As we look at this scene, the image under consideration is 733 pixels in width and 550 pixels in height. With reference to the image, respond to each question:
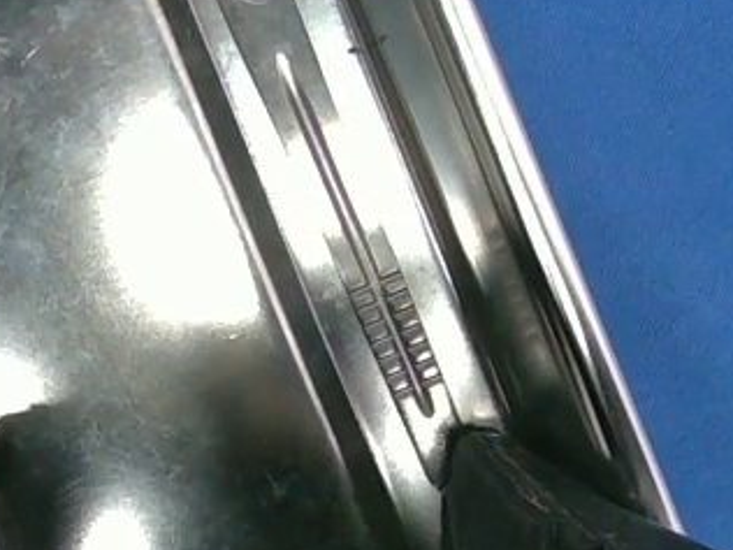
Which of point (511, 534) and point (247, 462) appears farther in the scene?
point (247, 462)

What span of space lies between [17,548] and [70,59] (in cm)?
8.2

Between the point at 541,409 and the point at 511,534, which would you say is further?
the point at 541,409

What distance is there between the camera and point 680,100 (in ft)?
0.508

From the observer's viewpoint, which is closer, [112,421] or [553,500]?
[553,500]

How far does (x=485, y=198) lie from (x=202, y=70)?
5.0cm

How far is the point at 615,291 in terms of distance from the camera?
0.153 meters

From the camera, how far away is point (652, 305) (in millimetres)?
154

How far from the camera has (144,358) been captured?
14.8 centimetres

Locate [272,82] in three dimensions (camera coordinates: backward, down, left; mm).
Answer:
(-151, -31, 16)

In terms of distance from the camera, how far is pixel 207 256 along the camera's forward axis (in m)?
0.149

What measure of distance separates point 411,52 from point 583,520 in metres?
0.081

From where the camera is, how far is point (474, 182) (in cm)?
15.0

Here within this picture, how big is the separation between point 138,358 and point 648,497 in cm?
8.1

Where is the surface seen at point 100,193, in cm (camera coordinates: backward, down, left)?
(-14.9, -1.3, 4.4)

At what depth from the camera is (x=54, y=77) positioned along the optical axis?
0.149 metres

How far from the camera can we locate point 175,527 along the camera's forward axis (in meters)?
0.145

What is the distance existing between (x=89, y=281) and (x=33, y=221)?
0.014 meters

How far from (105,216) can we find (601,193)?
81 millimetres

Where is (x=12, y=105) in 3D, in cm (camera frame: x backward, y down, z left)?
(-14.9, -2.8, 5.9)

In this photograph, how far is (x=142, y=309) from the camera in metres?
0.148
